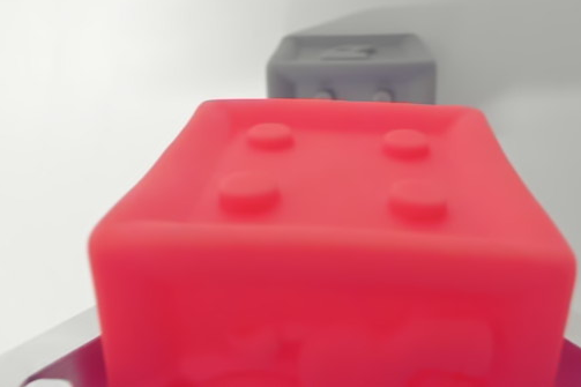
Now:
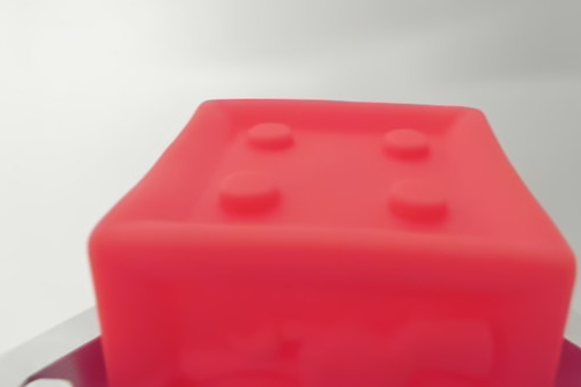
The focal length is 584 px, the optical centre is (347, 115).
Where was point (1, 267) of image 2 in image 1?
[48, 110]
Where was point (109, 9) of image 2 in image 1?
out of view
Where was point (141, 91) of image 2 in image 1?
out of view
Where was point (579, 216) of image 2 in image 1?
out of view
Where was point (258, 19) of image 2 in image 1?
out of view
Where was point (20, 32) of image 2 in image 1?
out of view
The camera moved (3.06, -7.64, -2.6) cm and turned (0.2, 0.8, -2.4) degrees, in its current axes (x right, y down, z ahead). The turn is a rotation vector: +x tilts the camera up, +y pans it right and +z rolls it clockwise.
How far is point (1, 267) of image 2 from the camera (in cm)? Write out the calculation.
In image 1: (48, 110)
Lens distortion: small
Corrected for the turn = (48, 110) rotated by (-0.2, -0.8, 2.4) degrees = (38, 99)
Parallax in y = 99 - 267 = -168 px
Pixels from centre = 99 - 115 = -16 px
Depth = (focal length × move down - pixels from centre × move ahead) / parallax = (584 × (-7.64) - (-16) × (-2.6)) / (-168) = (-4461.76 - 41.6) / (-168) = -4503.36 / (-168) = 26.8 cm
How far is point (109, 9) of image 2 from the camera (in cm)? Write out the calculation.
In image 1: out of view, so can't triangulate
Depth by eye ≈ 23.7 cm
